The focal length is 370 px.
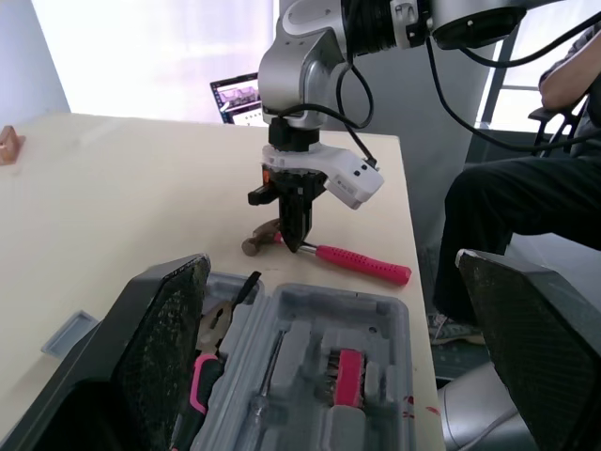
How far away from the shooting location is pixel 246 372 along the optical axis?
0.26m

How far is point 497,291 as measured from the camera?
3.34 inches

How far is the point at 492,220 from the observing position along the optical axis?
953mm

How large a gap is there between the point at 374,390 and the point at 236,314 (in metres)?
0.12

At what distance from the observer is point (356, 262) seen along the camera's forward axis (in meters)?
0.38

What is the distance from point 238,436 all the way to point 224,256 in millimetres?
201

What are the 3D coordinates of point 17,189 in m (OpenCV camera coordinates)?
(-0.418, -0.056, 0.527)

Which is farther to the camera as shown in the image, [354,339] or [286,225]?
[286,225]

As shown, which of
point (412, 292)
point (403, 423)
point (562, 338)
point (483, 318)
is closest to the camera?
point (562, 338)

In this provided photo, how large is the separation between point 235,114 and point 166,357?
104.1 cm

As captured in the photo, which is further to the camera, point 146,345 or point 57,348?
point 57,348

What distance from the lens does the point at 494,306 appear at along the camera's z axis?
8.6cm

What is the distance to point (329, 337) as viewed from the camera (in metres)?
0.29

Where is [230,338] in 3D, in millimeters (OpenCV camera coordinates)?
(-58, 85, 284)

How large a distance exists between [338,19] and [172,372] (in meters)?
0.31

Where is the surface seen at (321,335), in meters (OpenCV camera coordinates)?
(0.013, 0.086, 0.294)

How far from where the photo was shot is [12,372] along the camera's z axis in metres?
0.27

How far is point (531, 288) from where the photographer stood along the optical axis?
0.07m

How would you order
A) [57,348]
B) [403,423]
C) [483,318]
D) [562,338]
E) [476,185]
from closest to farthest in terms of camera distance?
[562,338] → [483,318] → [403,423] → [57,348] → [476,185]

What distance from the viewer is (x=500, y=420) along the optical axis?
35.7cm

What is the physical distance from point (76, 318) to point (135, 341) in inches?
11.62

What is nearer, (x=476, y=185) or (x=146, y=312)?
(x=146, y=312)

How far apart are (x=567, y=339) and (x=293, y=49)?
0.976 feet
